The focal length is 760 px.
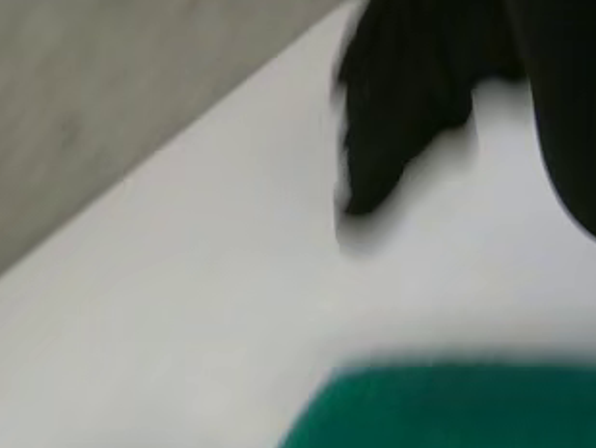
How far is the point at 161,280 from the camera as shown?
512 mm

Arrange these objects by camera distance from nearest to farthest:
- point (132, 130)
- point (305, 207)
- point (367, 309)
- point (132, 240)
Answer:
1. point (367, 309)
2. point (305, 207)
3. point (132, 240)
4. point (132, 130)

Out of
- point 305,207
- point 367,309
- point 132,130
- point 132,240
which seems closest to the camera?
point 367,309

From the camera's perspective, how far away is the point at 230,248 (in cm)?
51.0

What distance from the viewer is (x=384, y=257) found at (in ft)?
1.39

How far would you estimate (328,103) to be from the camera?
66.5 centimetres

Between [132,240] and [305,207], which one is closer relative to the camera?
[305,207]

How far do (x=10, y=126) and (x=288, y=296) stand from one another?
0.36 m

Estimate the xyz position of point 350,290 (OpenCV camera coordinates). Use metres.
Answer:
(0.026, 0.034, 0.411)

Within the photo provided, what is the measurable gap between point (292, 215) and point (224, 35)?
384 millimetres

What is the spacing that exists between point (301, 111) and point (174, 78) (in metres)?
0.18

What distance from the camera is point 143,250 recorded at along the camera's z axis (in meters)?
0.57

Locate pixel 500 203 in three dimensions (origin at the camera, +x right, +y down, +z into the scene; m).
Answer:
(0.106, -0.012, 0.423)

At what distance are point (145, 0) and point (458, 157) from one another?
414mm

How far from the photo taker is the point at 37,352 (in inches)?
19.80

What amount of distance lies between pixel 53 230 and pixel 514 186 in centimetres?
43.6

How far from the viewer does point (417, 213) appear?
1.467 feet

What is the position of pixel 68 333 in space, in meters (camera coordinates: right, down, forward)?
(-0.156, 0.075, 0.508)

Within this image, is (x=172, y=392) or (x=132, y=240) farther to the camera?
(x=132, y=240)

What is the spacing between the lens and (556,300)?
0.35m

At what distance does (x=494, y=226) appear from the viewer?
40.7 cm

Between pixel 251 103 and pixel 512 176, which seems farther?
pixel 251 103
